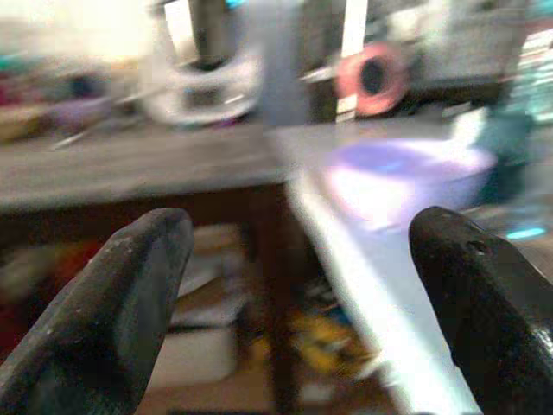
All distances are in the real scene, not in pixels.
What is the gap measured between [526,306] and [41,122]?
1.024 metres

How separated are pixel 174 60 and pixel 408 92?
0.568 meters

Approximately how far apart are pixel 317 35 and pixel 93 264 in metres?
0.962

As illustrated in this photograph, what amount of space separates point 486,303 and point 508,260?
10 millimetres

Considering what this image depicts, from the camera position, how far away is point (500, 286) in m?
0.063

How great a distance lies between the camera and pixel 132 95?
0.958 meters

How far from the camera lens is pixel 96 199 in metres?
0.493

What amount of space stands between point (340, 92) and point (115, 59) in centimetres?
63.7

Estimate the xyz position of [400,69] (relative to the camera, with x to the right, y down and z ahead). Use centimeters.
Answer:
(26.5, -30.0, 77.0)

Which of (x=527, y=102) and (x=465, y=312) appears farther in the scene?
(x=527, y=102)

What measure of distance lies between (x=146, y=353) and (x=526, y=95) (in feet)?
2.588

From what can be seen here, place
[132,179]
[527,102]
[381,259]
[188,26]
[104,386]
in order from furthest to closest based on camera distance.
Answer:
[188,26] > [527,102] > [132,179] > [381,259] > [104,386]

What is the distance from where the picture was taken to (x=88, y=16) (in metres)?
0.933

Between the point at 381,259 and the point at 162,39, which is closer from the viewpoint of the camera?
the point at 381,259

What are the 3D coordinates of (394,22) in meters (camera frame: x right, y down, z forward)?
(0.301, -0.482, 0.918)

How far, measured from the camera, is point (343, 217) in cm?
36.3

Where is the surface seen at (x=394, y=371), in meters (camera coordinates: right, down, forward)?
(0.070, 0.100, 0.214)

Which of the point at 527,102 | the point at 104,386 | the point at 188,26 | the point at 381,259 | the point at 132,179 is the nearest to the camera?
the point at 104,386

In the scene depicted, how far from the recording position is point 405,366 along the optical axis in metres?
0.200

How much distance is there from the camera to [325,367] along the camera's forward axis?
2.870 feet

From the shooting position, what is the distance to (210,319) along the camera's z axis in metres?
0.868

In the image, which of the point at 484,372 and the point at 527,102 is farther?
the point at 527,102

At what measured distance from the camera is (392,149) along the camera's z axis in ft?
1.301
